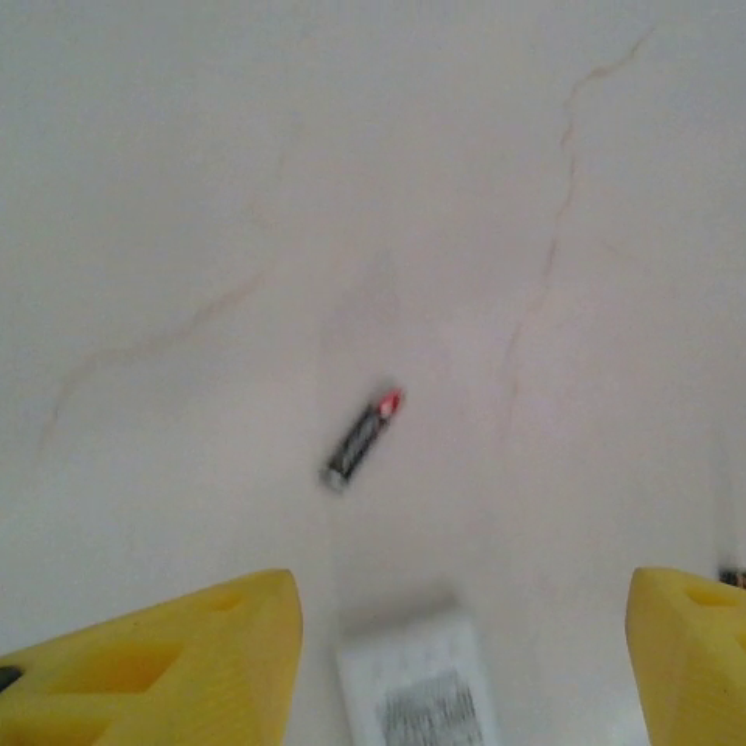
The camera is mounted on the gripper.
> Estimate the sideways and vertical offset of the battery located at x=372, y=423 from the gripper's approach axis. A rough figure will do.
left 3 cm, then down 4 cm
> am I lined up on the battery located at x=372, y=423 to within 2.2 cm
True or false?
false
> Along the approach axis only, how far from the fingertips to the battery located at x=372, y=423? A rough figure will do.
12 cm
